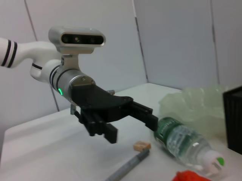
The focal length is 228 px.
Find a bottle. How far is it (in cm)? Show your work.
Position in the image: (185, 139)
Opposite edges: (180, 161), (198, 133)
Span in the image = sqrt((198 - 180)^2 + (161 - 133)^2) = 33 px
Actual span: about 5.9 cm
Distance = focal length * actual span / span in the image = 228 * 5.9 / 33 = 40.8 cm
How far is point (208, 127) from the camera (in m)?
0.470
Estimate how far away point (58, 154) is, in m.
0.549
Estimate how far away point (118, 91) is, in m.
0.997
